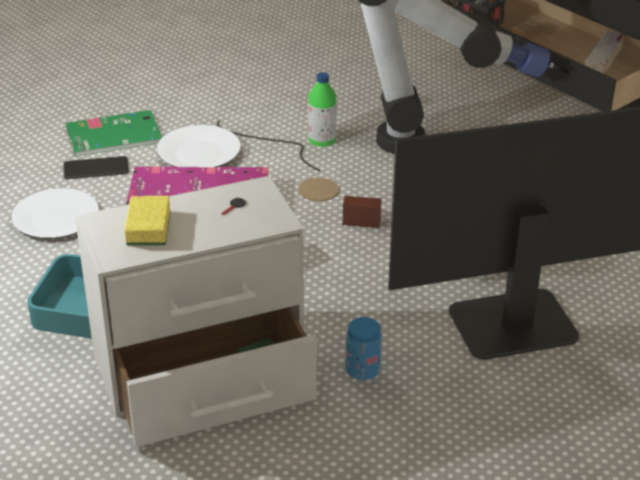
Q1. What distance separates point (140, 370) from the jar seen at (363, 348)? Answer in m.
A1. 0.41 m

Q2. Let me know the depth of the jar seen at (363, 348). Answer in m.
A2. 2.17 m

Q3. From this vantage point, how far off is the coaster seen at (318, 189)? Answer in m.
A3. 2.73 m

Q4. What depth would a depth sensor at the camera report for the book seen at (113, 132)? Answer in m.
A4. 2.91 m

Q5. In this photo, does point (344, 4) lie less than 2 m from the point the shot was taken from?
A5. no

